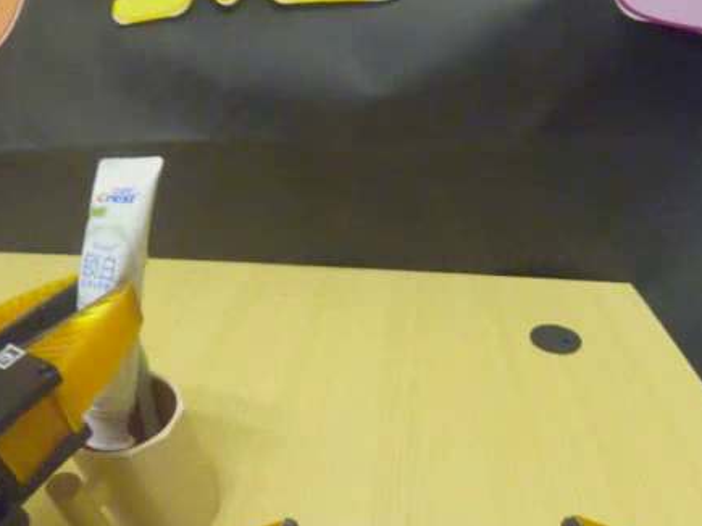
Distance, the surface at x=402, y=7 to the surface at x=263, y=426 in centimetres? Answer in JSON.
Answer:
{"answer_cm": 45.0}
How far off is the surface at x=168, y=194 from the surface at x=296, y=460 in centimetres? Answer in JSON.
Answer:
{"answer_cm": 40.3}
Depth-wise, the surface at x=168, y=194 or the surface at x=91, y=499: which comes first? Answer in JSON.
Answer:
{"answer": "surface at x=91, y=499"}
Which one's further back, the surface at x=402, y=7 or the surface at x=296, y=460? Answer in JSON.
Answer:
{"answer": "surface at x=402, y=7"}
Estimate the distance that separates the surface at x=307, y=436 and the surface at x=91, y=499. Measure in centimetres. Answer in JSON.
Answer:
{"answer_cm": 16.9}
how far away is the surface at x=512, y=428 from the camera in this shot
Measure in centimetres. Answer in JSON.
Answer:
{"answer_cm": 34.8}
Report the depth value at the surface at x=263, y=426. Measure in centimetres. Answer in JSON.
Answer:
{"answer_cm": 36.0}
